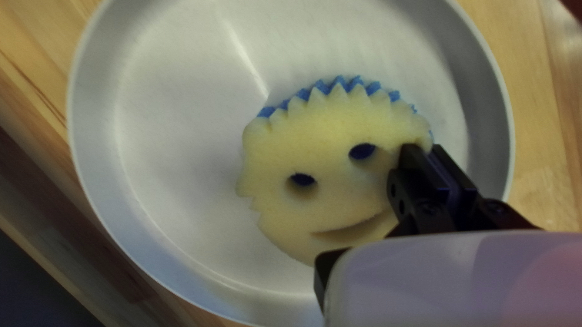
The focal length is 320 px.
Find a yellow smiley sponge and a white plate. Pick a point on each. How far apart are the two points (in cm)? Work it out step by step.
Yellow smiley sponge: at (322, 143), depth: about 15.3 cm
White plate: at (186, 61), depth: about 18.2 cm
Gap across the image: about 8.8 cm
Depth gap = 18.2 - 15.3 = 2.9 cm
Straight-line distance = sqrt(gap across the image^2 + depth gap^2) = sqrt(8.8^2 + 2.9^2) = 9.3 cm
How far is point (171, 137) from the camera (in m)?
0.21
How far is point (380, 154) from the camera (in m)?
0.15
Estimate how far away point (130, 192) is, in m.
0.23
